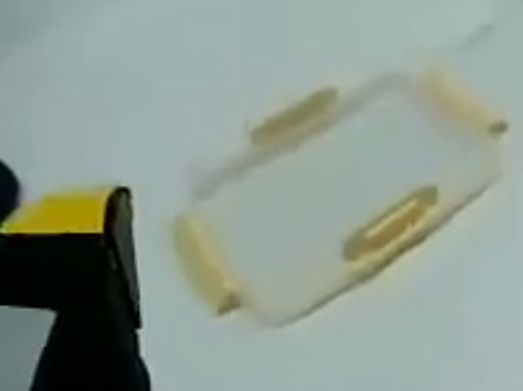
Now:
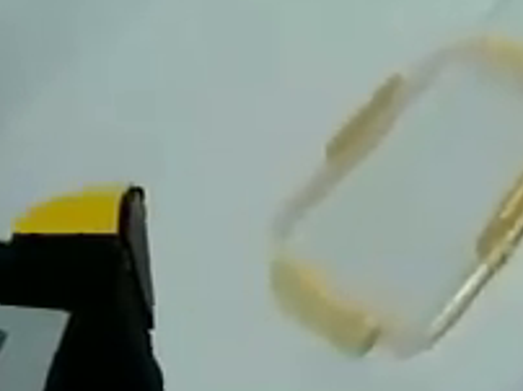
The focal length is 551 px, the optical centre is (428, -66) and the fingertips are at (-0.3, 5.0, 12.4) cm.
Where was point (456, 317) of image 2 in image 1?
[318, 306]
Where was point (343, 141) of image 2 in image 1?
[269, 130]
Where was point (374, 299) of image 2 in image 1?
[244, 271]
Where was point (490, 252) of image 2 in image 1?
[357, 259]
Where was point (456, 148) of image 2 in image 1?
[367, 165]
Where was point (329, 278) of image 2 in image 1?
[216, 243]
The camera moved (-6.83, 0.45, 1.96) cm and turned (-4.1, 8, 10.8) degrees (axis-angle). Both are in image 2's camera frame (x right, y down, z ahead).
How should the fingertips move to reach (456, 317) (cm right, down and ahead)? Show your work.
Match in image 1: (318, 306)
Lens distortion: too large to triangulate
Depth ≈ 21.1 cm
Right of the camera ≈ 1.3 cm
Down from the camera ≈ 17.8 cm
Offset = (right, down, depth) − fingertips = (1.3, 17.8, 21.1) − (-0.3, 5.0, 12.4) = (1.6, 12.8, 8.7) cm
Would closing now pinch that exact spot? no
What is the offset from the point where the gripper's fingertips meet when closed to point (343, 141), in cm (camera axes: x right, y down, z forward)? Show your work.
Match in image 1: (269, 130)
Lens distortion: large, but it has little effect on this depth
Without the rotation = (269, 130) rotated by (4.1, -8, -10.8) degrees = (225, 129)
Parallax in x = 225 − 343 = -118 px
Pixels from centre = 225 − 428 = -203 px
Depth = (focal length × move right − pixels from centre × move ahead) ÷ parallax = (551 × (-6.83) − (-203) × 1.96) ÷ (-118) = (-3763.33 − (-397.88)) ÷ (-118) = -3365.45 ÷ (-118) = 28.5 cm
Right of the camera ≈ -4.7 cm
Down from the camera ≈ 11.3 cm
Offset = (right, down, depth) − fingertips = (-4.7, 11.3, 28.5) − (-0.3, 5.0, 12.4) = (-4.4, 6.3, 16.1) cm
Would closing now pinch that exact spot? no
